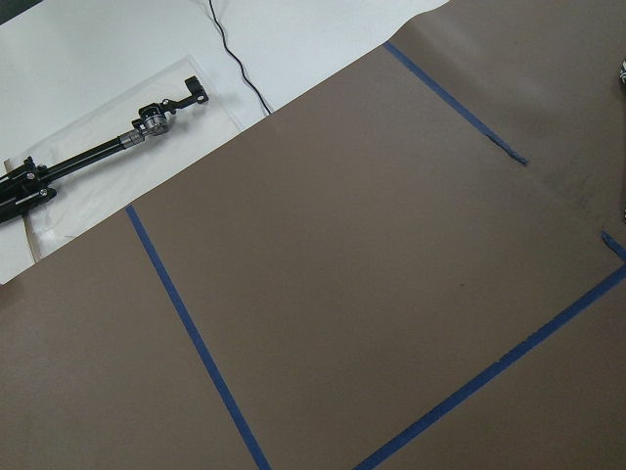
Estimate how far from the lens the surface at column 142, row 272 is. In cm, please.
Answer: 53.6 centimeters or so.
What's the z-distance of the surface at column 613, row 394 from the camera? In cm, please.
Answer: 40.1 centimeters or so.
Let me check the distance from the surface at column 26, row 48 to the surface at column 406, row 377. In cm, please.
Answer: About 95.5 centimeters, straight-line.
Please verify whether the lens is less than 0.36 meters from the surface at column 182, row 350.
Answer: no
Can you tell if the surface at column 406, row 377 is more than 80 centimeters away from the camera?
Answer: no
